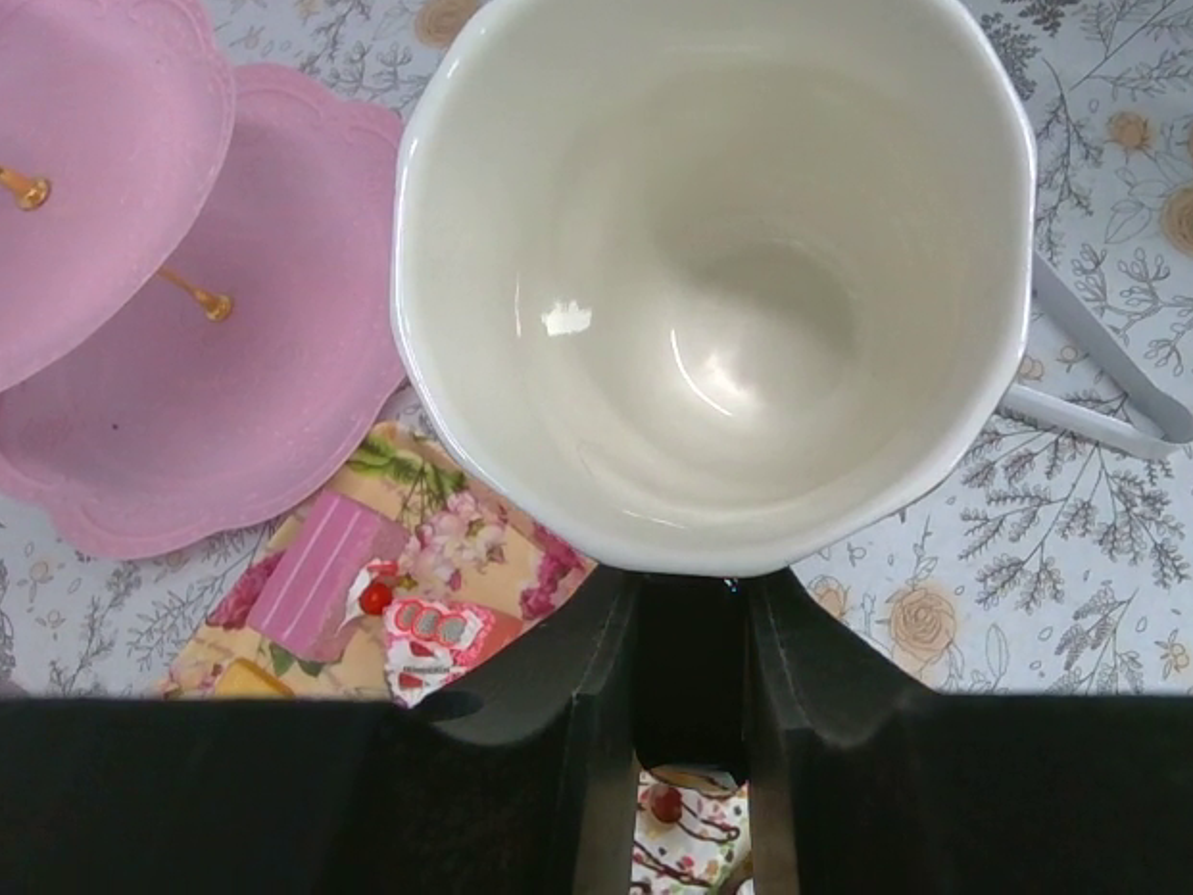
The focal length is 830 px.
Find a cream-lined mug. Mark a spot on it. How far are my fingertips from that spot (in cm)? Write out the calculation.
Where the fingertips would meet: at (699, 547), depth ≈ 14.9 cm
Cream-lined mug: at (715, 185), depth ≈ 13.2 cm
Forward = object depth - fingertip depth = 13.2 - 14.9 = -1.7 cm
Right of the fingertips ≈ 0.3 cm
Down from the fingertips ≈ -6.0 cm
Distance = sqrt(forward^2 + right^2 + down^2) = sqrt((-1.7)^2 + 0.3^2 + (-6.0)^2) = 6.2 cm
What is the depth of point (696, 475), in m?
0.13
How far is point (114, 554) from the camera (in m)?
0.37
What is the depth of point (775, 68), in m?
0.12
